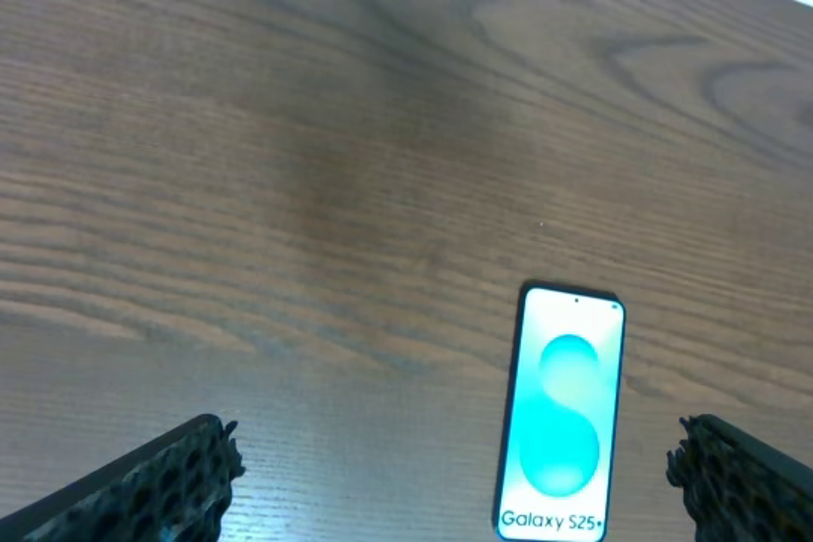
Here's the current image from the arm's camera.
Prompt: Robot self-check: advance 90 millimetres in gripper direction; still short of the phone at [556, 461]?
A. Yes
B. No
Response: A

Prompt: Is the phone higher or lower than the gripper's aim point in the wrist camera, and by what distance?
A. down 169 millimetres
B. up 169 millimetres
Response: A

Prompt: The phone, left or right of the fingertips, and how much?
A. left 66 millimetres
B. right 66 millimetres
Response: B

